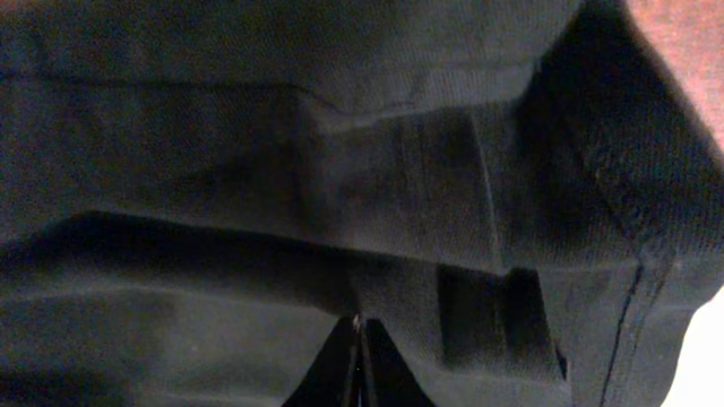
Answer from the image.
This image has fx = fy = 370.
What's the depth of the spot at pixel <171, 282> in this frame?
Depth: 126 mm.

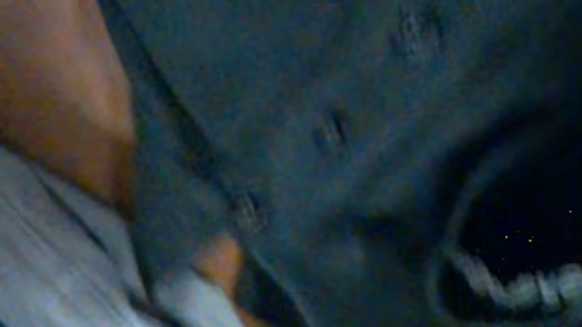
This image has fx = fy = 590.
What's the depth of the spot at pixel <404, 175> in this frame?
Depth: 164 mm.

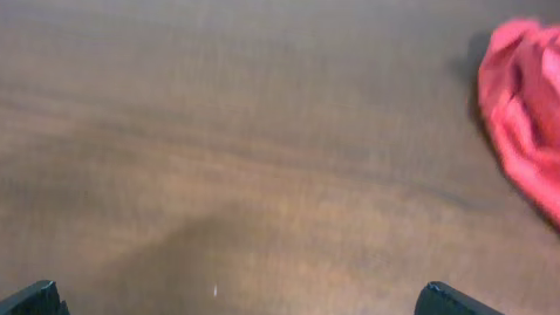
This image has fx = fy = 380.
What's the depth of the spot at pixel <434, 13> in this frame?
Depth: 449 mm.

